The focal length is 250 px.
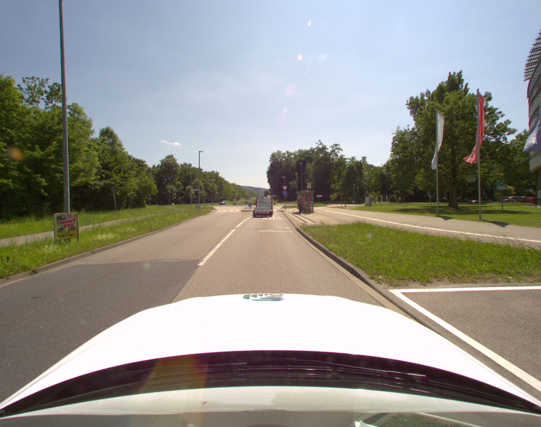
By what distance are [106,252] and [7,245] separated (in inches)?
103

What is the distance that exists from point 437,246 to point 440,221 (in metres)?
8.21

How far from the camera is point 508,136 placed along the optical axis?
2104 centimetres

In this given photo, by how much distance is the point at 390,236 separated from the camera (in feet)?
29.0

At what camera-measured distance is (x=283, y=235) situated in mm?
11528

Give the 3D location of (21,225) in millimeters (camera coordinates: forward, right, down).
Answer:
(14498, -15123, 724)

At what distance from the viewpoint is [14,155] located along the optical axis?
17209 millimetres

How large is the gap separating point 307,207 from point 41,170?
22548mm

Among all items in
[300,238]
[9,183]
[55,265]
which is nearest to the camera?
[55,265]

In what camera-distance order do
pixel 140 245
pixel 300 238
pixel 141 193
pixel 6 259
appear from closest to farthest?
pixel 6 259
pixel 140 245
pixel 300 238
pixel 141 193

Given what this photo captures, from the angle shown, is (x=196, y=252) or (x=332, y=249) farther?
(x=196, y=252)

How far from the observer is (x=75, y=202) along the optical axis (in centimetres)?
2704

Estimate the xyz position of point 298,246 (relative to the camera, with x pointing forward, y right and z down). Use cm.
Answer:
(862, 93, 108)

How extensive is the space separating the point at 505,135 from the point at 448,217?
1173 centimetres

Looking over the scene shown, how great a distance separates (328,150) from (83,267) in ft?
253

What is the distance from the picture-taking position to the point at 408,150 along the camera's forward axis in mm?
26263

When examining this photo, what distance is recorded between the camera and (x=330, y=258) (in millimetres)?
6526

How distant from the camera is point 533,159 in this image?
1293 inches

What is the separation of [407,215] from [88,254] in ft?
64.4

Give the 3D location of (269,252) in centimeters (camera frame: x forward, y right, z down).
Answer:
(752, -4, 113)

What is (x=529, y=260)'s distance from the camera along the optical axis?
5485mm

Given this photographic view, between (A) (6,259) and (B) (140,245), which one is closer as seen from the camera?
(A) (6,259)
